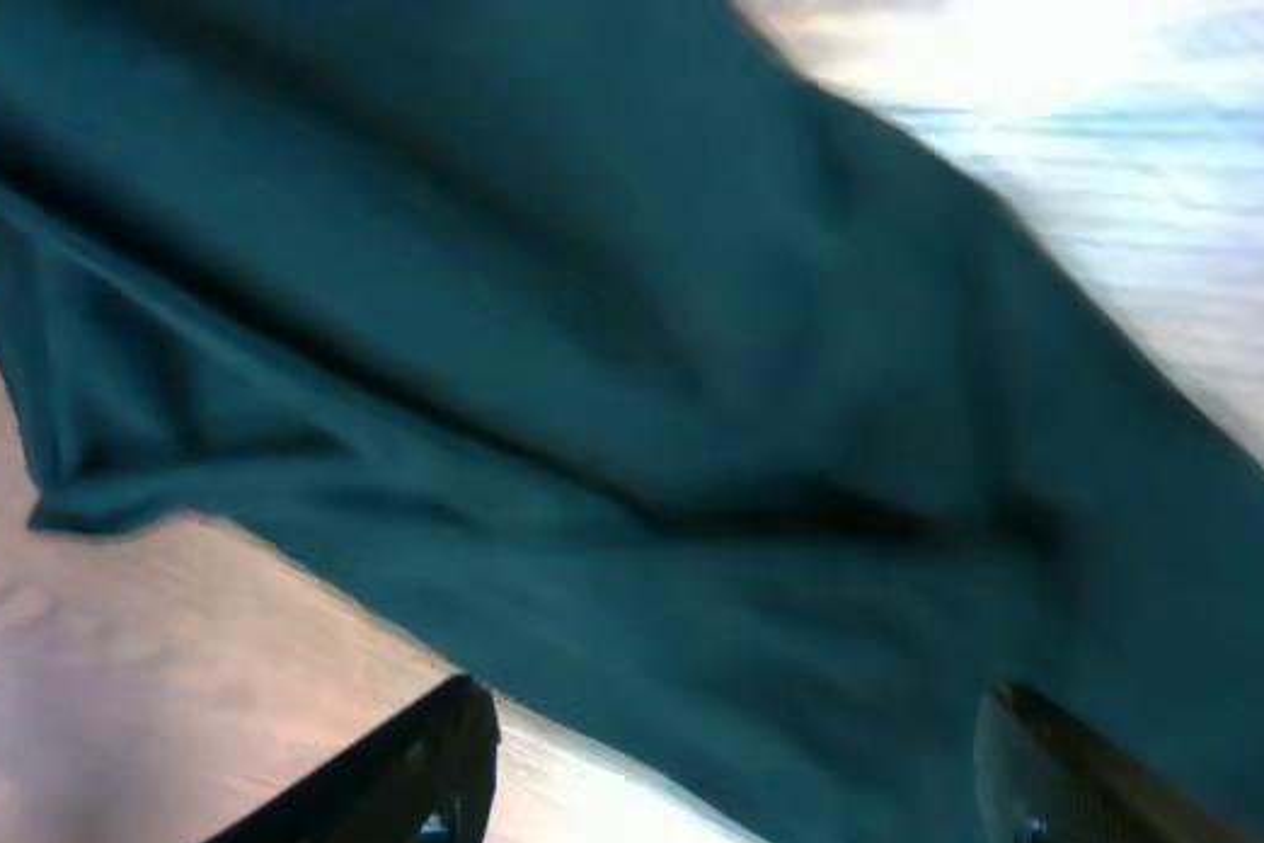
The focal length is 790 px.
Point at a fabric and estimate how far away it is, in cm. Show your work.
Position in the image: (475, 291)
Edge pixels: (579, 728), (850, 106)
Size in pixels = √((850 − 579)² + (728 − 106)²) = 678 px
Physical size ≈ 20.3 cm
Depth = focal length × physical size / size in pixels = 790 × 20.3 / 678 = 23.7 cm
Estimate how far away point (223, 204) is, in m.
0.253
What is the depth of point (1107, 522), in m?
0.189
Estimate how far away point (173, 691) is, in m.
0.328
